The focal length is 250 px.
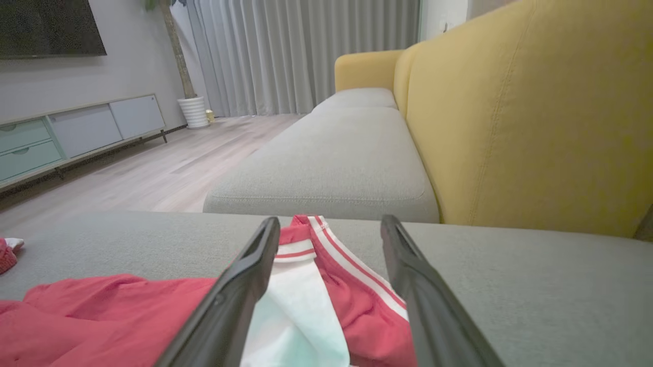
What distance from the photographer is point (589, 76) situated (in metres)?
0.311

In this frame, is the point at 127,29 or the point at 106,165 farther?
the point at 127,29

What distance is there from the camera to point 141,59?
2.749m

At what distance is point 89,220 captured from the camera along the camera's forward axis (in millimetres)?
466

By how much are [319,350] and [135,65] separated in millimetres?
3666

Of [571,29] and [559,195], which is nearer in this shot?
[571,29]

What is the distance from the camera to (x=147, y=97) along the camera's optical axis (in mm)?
2418

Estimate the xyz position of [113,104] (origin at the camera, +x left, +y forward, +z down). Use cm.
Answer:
(184.7, 211.0, -86.1)

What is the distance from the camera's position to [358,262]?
0.749 feet

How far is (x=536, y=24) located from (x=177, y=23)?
4225mm

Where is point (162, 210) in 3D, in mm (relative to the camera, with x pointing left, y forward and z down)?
(860, 1306, 33)

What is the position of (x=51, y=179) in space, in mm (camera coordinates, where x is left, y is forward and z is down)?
(2250, 1949, -203)

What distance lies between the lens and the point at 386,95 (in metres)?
2.020

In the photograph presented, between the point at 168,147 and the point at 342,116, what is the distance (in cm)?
217.6

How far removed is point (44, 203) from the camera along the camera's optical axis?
1.520m

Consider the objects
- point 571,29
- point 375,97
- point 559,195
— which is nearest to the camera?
point 571,29

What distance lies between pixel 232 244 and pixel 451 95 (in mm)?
529

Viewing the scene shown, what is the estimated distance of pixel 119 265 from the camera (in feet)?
1.043

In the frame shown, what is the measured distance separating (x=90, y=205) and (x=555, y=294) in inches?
78.94

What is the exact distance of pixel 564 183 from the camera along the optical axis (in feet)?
1.242

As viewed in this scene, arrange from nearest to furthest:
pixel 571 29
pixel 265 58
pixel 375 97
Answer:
pixel 571 29 < pixel 375 97 < pixel 265 58

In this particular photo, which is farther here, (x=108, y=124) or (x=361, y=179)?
(x=108, y=124)

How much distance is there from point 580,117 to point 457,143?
179 millimetres
